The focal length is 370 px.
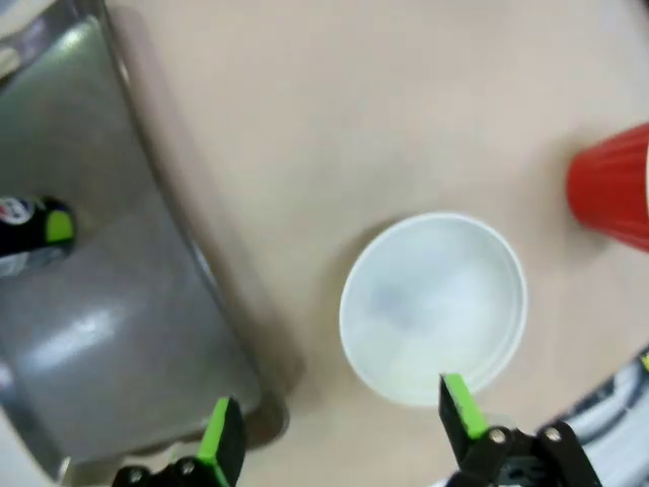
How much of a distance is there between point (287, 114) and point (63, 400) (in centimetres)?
28.2

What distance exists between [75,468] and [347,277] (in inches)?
11.99

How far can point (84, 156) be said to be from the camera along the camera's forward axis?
210mm

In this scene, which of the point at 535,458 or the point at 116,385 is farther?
the point at 116,385

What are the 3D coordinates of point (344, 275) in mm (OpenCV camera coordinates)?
(18, 16, 245)

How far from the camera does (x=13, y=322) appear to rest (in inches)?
8.70

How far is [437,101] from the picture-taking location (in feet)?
0.78

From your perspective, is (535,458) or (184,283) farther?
(184,283)

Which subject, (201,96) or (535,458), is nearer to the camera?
(535,458)

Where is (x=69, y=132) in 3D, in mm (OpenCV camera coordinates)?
(-172, -83, 206)

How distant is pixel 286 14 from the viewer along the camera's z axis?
0.722 feet

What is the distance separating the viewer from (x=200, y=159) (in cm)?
22.9

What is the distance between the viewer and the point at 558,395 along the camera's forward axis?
0.28 m

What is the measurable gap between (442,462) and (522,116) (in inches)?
11.77

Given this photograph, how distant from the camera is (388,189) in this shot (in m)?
0.24

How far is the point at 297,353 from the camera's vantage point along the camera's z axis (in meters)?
0.25

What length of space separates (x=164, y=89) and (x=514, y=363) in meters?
0.34

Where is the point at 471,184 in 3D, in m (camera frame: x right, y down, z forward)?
(0.111, -0.049, 0.247)

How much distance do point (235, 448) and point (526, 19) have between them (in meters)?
0.36

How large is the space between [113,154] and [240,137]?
88 mm

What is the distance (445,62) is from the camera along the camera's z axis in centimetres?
23.4
